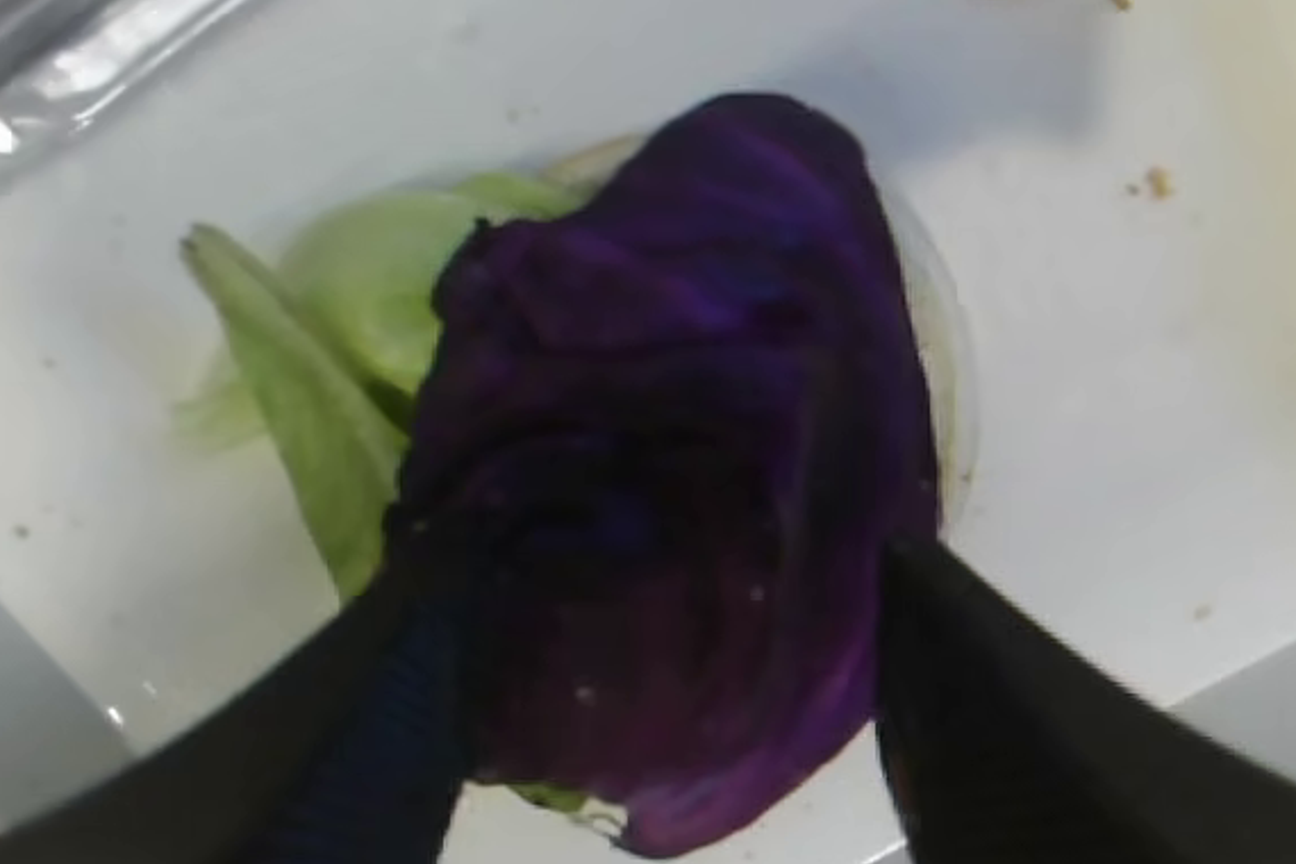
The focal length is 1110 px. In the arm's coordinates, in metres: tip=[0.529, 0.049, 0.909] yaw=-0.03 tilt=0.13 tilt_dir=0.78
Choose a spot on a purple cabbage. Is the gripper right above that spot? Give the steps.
Purple cabbage: at (674, 624)
Where the gripper would land: (678, 619)
Gap right in the picture ≈ -0.001 m
Gap up in the picture ≈ 0.002 m
Picture right, in the arm's axes = (cos(yaw), sin(yaw)) = (cos(-0.03), sin(-0.03)) = (1.000, -0.030)
Picture up, in the arm's axes = (-sin(yaw), cos(yaw)) = (0.030, 1.000)
Move = gap right · picture right + gap up · picture up = -0.001 · (1.000, -0.030) + 0.002 · (0.030, 1.000) = (-0.001, 0.002) m
Target = tip + move = (0.529, 0.049) + (-0.001, 0.002) = (0.528, 0.051) m
Distance to move = √((-0.001)² + 0.002²) = 0.002 m
Lined up (within 0.02 m)? 0.002 < 0.02, so yes
